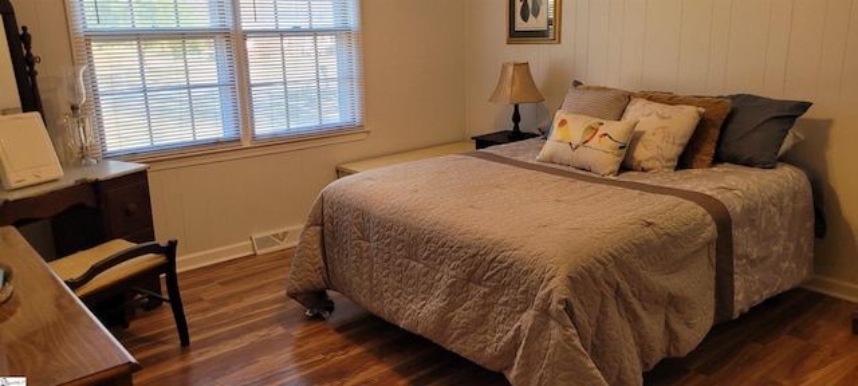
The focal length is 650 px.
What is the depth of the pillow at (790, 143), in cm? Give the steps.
Opposite edges: (777, 155), (803, 134)
Physical size ~ 15.2 cm
Size in the image = sqrt((803 - 777)**2 + (155 - 134)**2) = 33 px
Distance = focal length * physical size / size in the image = 650 * 15.2 / 33 = 299.4 cm
